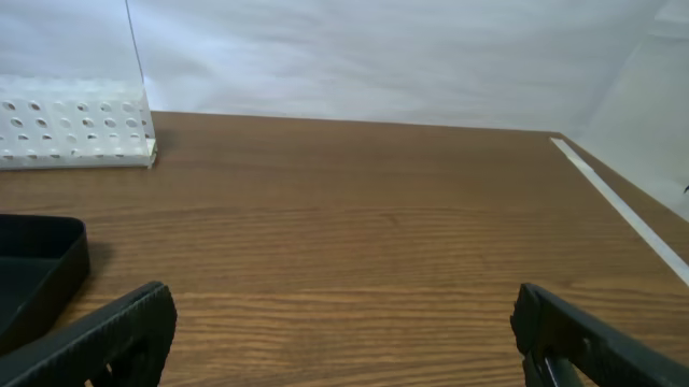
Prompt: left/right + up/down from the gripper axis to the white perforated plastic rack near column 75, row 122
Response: 30.8 cm to the left, 3.9 cm down

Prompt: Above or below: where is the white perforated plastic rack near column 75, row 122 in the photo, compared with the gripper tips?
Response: above

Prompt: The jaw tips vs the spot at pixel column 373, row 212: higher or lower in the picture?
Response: lower

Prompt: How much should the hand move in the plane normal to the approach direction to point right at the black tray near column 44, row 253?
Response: 26.8 cm to the left, 11.8 cm down

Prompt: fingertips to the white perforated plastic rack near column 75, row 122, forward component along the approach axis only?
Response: 30.9 cm

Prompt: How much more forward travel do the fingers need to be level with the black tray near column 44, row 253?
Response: 17.1 cm

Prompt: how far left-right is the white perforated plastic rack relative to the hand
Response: 30.8 cm to the left

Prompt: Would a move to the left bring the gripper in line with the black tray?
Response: yes

